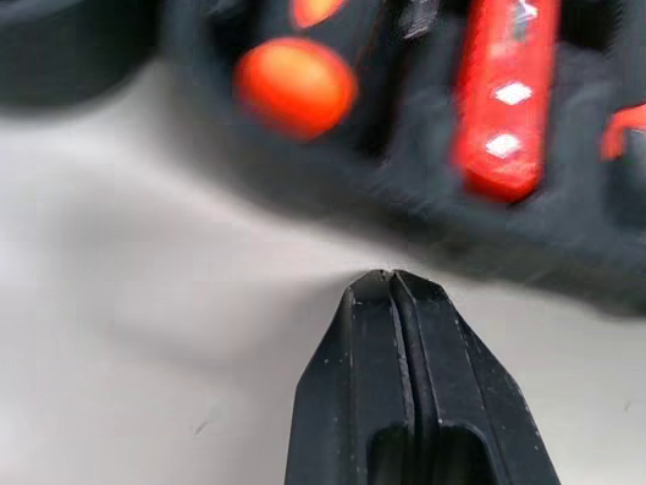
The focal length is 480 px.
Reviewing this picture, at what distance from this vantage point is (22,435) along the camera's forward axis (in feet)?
0.267

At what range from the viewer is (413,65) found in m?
0.097

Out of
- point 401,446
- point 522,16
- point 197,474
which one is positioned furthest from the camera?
point 522,16

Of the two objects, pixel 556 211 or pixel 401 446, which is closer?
pixel 401 446

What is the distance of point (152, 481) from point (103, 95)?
0.075 metres

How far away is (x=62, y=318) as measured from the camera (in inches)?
3.44

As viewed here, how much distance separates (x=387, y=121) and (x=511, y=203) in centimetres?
2.9

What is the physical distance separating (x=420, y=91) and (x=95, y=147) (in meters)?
0.064

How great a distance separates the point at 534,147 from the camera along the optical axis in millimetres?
91

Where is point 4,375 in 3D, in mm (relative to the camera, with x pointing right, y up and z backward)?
(-54, -23, -84)

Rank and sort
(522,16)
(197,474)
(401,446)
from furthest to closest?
1. (522,16)
2. (197,474)
3. (401,446)

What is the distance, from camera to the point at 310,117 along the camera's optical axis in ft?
0.293

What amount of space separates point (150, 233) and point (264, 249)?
22 mm

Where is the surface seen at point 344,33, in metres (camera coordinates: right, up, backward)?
(0.004, 0.039, -0.091)

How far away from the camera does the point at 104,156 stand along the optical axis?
0.097 m

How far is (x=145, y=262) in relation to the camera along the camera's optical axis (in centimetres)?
9.3

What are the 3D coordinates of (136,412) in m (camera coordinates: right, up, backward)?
(-0.033, -0.030, -0.085)

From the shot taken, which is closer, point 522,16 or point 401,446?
point 401,446

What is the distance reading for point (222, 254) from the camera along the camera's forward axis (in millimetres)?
96

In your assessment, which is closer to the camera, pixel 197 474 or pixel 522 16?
pixel 197 474

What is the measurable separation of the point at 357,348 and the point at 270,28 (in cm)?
6.0

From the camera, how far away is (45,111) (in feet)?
0.322

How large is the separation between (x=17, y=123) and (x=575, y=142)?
4.40 inches
